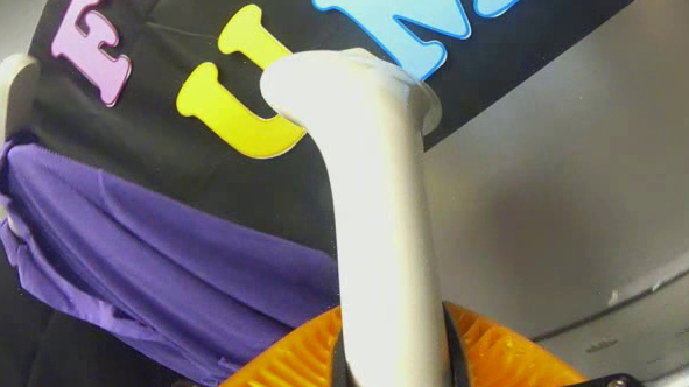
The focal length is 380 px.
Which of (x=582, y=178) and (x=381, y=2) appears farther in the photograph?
(x=381, y=2)

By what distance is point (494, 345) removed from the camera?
102 millimetres

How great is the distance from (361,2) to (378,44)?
0.095 meters

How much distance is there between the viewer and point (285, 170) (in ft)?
2.789

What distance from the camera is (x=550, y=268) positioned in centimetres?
26.8

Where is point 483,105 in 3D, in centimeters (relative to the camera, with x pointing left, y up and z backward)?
(-25.7, 18.5, -65.8)

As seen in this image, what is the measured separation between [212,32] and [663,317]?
2.842 feet

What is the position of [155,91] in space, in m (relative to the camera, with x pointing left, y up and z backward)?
(0.465, 0.260, -0.814)

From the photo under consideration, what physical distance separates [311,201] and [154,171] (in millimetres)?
461

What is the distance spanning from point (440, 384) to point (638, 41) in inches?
17.57

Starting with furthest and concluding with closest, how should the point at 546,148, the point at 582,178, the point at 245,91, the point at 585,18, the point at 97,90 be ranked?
1. the point at 97,90
2. the point at 245,91
3. the point at 585,18
4. the point at 546,148
5. the point at 582,178

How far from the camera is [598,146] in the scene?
0.959 ft

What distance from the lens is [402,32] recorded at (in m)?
0.615

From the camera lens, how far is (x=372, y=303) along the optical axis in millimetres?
111

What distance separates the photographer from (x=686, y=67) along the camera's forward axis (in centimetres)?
23.3

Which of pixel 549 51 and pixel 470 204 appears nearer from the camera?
pixel 470 204

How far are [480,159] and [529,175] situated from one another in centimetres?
9.3

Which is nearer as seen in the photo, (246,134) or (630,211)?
(630,211)

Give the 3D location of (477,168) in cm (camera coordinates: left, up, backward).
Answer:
(-15.6, 3.2, -43.1)

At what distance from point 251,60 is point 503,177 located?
571 millimetres

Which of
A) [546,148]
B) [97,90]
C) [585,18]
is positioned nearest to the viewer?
[546,148]

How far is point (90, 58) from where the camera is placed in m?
0.795

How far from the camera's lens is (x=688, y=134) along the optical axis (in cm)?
21.0
